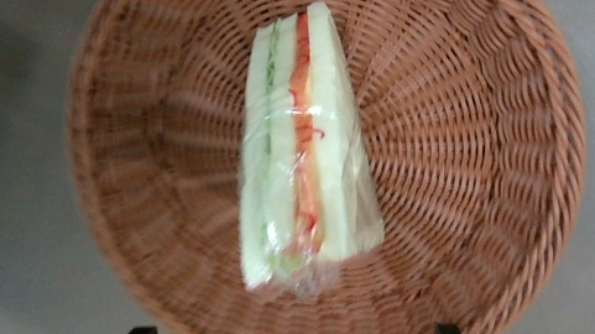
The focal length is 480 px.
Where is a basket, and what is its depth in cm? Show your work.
Pixel: (485, 85)
Opposite edges: (99, 244), (553, 22)
Apparent size = sqrt((553 - 99)^2 + (244 - 22)^2) = 505 px
Real size: about 29.1 cm
Depth = focal length * real size / apparent size = 480 * 29.1 / 505 = 27.7 cm
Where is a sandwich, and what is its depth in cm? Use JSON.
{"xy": [301, 155], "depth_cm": 21.7}
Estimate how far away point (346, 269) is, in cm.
33.0
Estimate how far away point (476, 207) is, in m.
0.307
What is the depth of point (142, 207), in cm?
31.3
